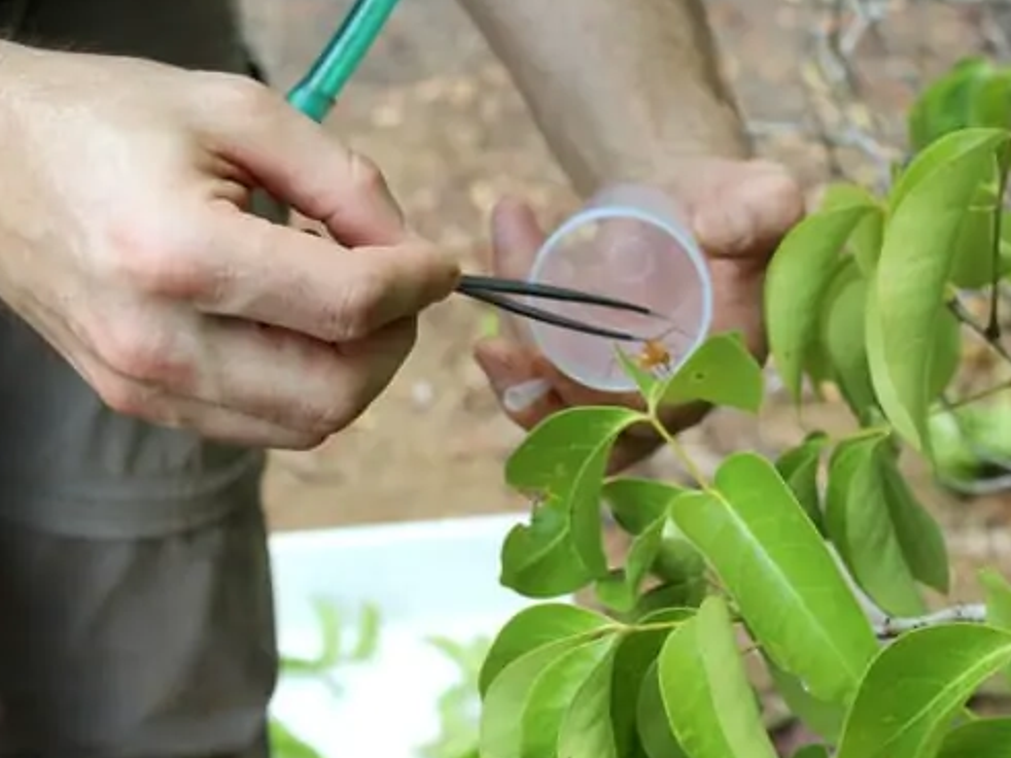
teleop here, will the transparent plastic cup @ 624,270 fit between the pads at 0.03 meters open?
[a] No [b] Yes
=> a
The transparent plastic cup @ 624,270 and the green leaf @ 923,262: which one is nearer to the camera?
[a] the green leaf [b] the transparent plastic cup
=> a
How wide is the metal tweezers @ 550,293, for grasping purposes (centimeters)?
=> 1.0 centimeters
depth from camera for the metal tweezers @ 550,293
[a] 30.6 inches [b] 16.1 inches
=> a
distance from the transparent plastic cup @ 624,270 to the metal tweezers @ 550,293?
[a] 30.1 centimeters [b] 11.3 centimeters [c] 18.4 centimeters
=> b
